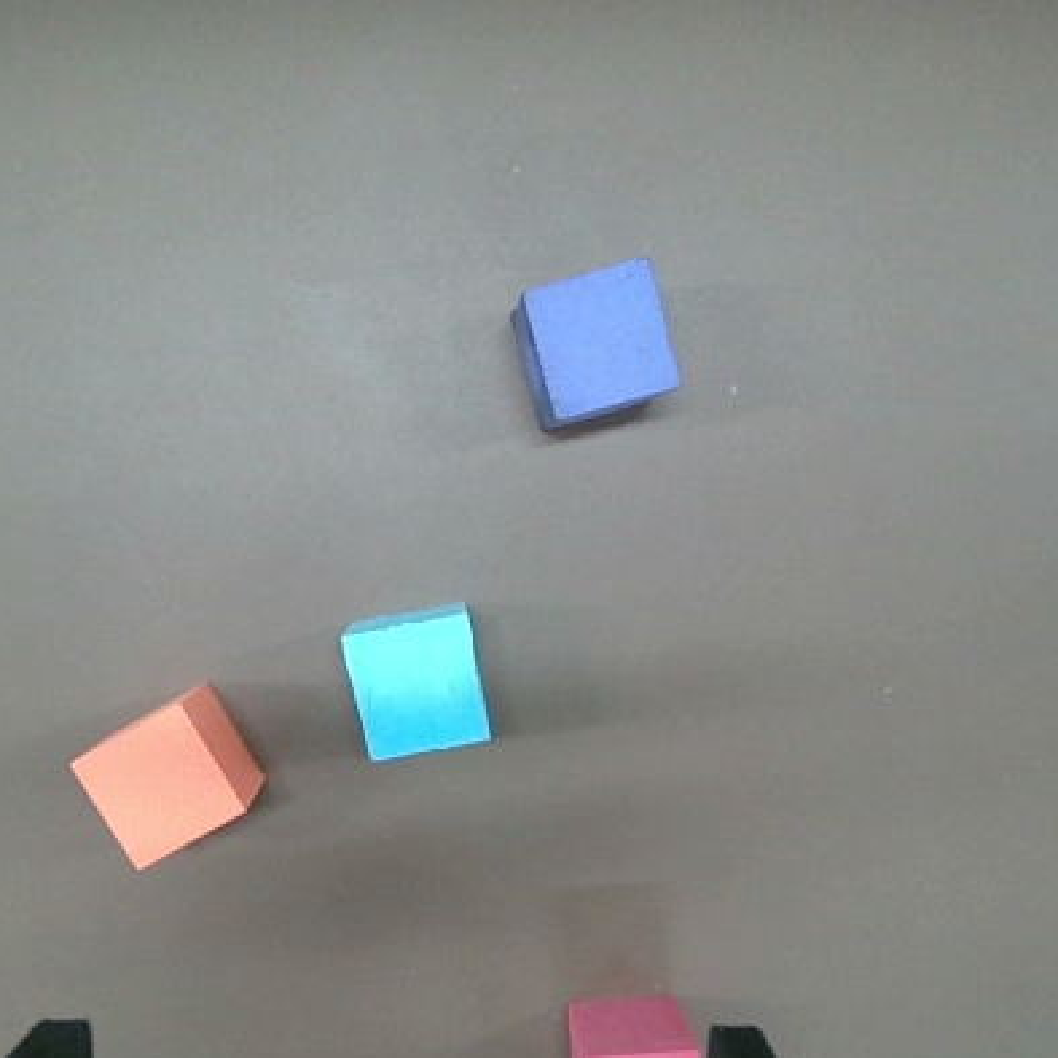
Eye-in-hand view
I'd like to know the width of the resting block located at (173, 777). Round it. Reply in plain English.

Around 8 cm across.

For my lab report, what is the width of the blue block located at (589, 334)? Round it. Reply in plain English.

roughly 6 cm

